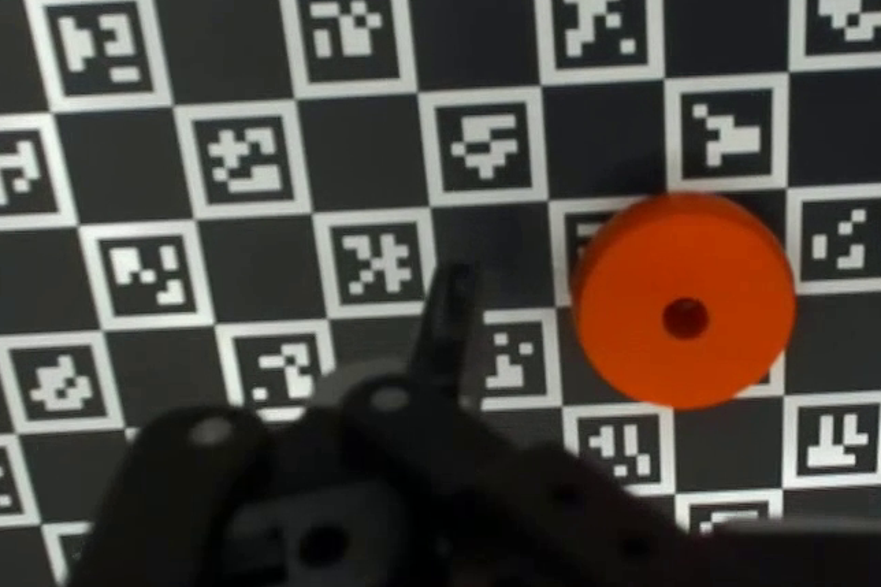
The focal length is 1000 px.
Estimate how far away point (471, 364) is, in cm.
13.3
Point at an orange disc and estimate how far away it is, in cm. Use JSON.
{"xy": [680, 275], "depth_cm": 16.2}
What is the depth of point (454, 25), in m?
0.160
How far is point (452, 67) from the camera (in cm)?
16.2
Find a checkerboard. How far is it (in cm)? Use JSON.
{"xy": [182, 47], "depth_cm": 16.1}
